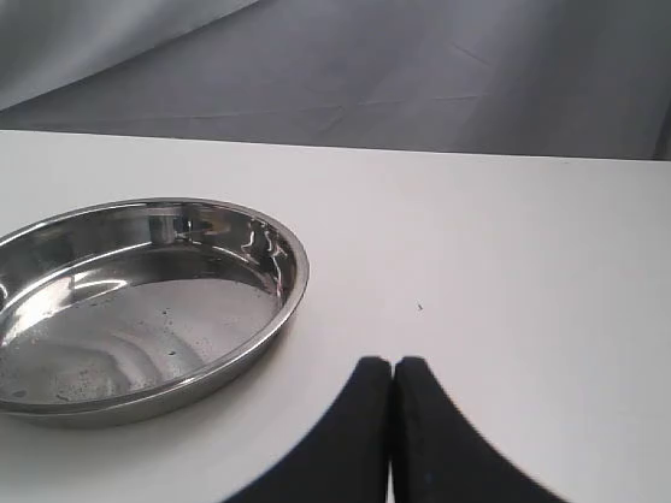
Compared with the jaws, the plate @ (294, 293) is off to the left.
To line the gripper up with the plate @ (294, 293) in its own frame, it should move 56 mm left and 76 mm down.
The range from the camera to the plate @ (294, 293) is 379 mm.
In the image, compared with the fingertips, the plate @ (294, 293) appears higher.
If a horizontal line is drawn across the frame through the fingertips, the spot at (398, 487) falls below it.
